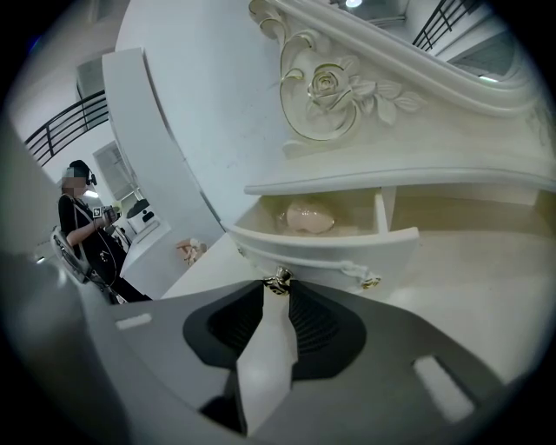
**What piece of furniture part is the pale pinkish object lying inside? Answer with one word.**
Drawer

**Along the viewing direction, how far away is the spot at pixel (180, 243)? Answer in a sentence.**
The spot at pixel (180, 243) has a depth from the camera of 59.8 cm.

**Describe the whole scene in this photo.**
A gripper is at the front of an ornate white piece of furniture with carved flowers, a mirror and an open compartment holding a pale pinkish item. On the left, a person in dark clothes and headgear is holding something near a white surface. Dark railings can be seen in the background.

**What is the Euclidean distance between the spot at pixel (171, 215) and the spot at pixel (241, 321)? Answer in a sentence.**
The direct distance between the spot at pixel (171, 215) and the spot at pixel (241, 321) works out to 74.1 cm.

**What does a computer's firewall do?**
Blocks unwanted network traffic

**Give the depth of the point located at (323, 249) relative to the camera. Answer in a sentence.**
The range from the camera to the point located at (323, 249) is 9.2 cm.

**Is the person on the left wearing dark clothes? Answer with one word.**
Yes

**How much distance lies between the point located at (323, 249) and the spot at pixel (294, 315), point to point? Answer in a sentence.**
The direct distance between the point located at (323, 249) and the spot at pixel (294, 315) works out to 5.9 cm.

